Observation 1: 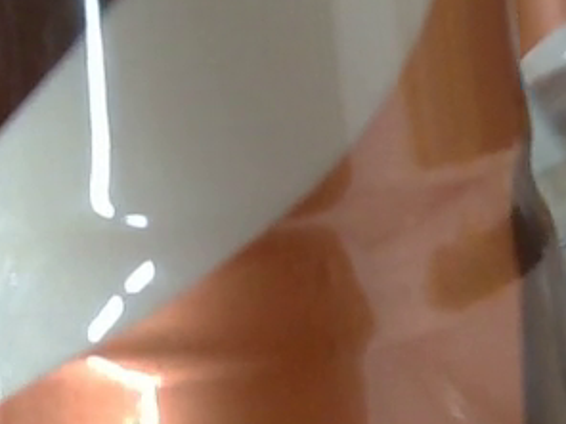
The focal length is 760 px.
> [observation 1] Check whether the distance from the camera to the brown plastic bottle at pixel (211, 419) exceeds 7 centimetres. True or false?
false
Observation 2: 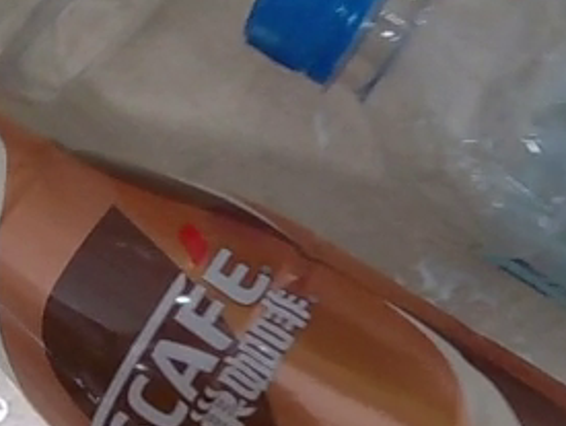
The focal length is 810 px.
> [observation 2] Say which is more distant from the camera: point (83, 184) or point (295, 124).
point (295, 124)
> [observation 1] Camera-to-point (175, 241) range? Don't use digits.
six centimetres
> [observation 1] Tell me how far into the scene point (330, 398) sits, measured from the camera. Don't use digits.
five centimetres
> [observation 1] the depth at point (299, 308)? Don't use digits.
six centimetres
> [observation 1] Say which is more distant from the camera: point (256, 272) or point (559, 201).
point (559, 201)
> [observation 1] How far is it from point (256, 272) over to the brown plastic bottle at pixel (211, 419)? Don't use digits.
one centimetre
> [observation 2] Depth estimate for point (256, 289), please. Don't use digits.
thirteen centimetres
